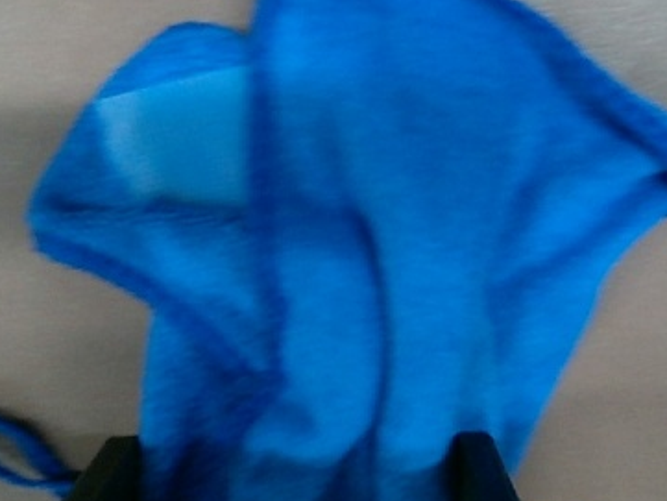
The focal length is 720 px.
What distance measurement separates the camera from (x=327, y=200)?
0.433 feet

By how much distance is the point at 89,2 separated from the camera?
14.2 centimetres

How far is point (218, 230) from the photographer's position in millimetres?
136

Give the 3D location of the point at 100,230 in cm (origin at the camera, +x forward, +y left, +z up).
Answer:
(13.8, 4.5, 0.4)

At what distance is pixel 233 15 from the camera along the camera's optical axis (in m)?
0.142

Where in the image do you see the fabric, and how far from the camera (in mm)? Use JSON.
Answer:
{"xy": [361, 219], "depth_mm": 132}

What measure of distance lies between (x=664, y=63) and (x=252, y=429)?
0.359ft

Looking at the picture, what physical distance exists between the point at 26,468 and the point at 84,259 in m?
0.061

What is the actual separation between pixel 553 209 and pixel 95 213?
0.288 ft

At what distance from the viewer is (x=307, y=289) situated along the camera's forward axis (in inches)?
5.25

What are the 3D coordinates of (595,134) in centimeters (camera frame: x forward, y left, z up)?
(13.4, -5.0, 2.2)

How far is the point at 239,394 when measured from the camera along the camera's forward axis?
138mm

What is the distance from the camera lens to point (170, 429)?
141 millimetres

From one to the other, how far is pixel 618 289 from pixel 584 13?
0.192ft

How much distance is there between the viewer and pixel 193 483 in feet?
0.461
